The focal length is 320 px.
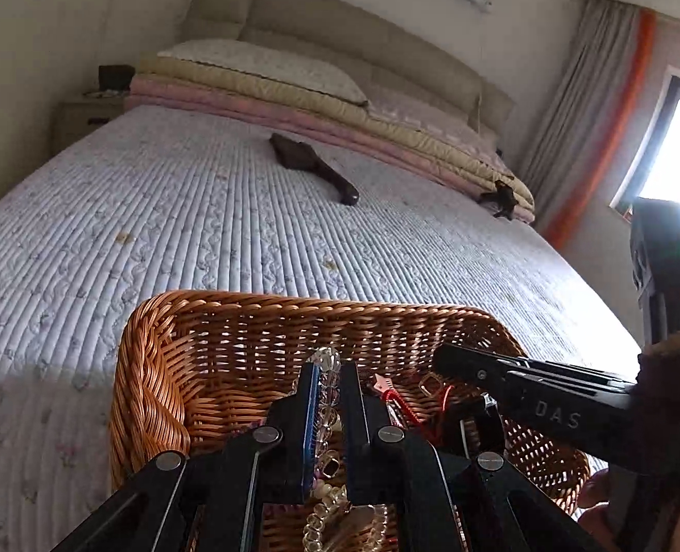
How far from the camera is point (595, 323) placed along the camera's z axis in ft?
2.213

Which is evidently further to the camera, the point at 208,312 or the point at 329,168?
the point at 329,168

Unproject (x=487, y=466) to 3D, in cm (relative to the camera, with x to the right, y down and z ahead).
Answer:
(3.6, 4.6, 6.2)

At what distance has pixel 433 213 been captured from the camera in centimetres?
72.7

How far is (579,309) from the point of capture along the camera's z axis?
27.11 inches

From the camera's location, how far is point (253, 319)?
0.176 metres

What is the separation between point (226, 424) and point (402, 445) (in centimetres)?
12.7

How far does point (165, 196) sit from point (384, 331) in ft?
1.028

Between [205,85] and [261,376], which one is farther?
[205,85]

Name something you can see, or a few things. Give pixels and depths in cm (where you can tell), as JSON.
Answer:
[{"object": "bed", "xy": [184, 225], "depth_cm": 31.6}, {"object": "clear bead bracelet", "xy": [326, 416]}]

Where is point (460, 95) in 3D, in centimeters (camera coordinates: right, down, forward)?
(68.7, -102.7, 150.9)

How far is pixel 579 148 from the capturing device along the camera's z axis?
5.039 ft

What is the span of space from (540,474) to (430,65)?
1.781 meters

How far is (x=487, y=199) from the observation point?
1.201m

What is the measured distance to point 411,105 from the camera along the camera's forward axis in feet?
3.598

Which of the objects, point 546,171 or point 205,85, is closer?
point 205,85

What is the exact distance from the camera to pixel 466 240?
67.1 centimetres

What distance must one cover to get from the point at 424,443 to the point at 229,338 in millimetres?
134
